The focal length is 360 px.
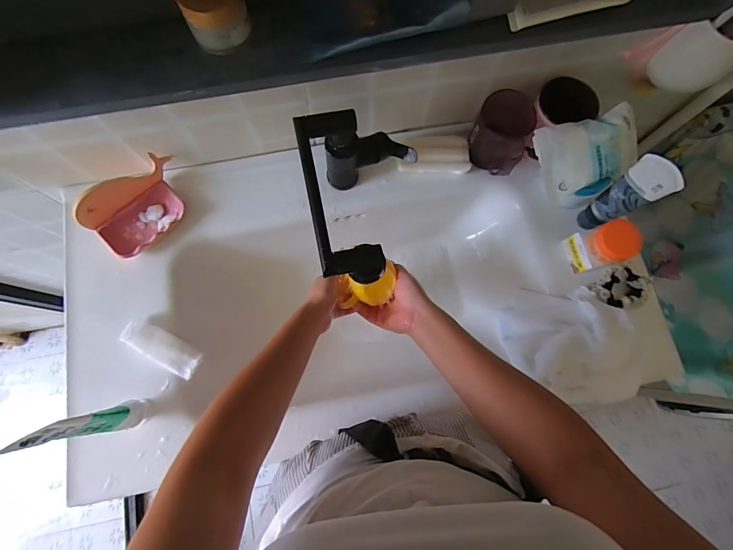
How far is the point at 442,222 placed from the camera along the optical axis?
0.684m

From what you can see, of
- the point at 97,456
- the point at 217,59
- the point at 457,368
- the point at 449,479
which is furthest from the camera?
the point at 97,456

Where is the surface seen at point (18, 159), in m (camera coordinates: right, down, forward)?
(-0.484, -0.161, 0.506)

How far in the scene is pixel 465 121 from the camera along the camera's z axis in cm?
59.7

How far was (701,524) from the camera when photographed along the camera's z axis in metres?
1.243

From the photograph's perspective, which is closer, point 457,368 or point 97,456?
point 457,368

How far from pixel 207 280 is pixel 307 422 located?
27.7cm

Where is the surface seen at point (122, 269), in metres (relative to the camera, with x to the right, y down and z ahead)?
(-0.375, -0.008, 0.559)

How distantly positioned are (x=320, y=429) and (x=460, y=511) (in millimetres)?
341

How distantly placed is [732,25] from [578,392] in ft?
1.765

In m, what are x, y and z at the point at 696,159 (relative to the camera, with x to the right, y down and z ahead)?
(0.650, -0.227, 0.716)

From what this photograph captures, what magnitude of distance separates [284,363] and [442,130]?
0.447m

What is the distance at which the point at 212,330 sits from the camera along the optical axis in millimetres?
594

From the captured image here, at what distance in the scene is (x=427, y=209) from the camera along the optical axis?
2.178ft

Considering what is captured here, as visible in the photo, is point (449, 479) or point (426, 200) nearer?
point (449, 479)

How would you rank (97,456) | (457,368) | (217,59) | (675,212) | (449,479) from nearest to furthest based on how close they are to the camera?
(449,479) → (217,59) → (457,368) → (97,456) → (675,212)

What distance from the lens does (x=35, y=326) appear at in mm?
1324

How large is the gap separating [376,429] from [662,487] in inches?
59.59

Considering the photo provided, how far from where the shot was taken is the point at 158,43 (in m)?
0.350

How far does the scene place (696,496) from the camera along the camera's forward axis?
49.93 inches

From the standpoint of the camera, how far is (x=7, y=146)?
1.553 feet

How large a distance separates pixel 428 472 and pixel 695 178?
2.664ft

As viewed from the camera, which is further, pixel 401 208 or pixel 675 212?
pixel 675 212
